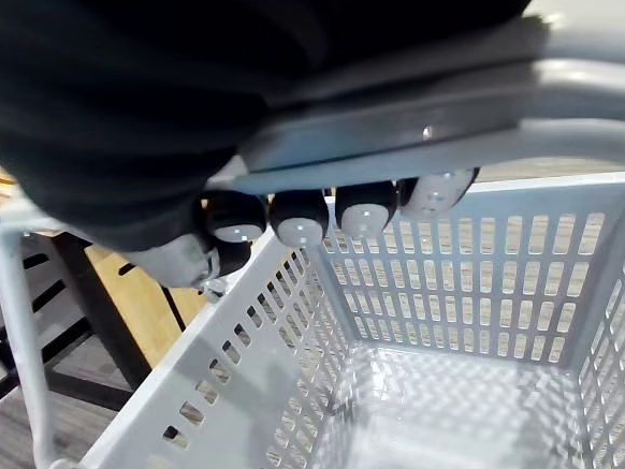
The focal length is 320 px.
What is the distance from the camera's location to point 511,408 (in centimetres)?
31.0

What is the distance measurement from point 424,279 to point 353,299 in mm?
86

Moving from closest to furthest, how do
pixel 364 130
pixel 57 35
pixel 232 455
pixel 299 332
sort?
pixel 57 35, pixel 364 130, pixel 232 455, pixel 299 332

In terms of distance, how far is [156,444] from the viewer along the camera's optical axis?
0.576 feet

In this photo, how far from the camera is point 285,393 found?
0.282 metres

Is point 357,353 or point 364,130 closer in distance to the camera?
point 364,130

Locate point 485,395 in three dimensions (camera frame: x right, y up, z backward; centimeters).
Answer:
(17.2, -16.0, -32.5)

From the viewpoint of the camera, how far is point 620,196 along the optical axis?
217mm

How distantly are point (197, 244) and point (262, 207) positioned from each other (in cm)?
2.1

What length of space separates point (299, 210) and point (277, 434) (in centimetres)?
26.0

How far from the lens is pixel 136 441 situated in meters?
0.166

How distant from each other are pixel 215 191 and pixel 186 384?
0.162 m

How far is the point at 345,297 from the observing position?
372 millimetres

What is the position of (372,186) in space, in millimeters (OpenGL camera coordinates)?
(15, 12, -82)

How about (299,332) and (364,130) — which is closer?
(364,130)

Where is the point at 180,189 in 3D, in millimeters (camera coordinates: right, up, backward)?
(-27, 9, -66)

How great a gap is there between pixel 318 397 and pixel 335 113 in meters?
0.332

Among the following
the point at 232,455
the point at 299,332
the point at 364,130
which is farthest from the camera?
the point at 299,332

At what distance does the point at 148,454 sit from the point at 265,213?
167 millimetres

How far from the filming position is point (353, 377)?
37.6 cm

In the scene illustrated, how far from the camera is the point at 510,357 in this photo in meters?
0.337

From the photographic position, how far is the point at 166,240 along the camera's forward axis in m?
0.081

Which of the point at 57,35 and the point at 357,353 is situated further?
the point at 357,353
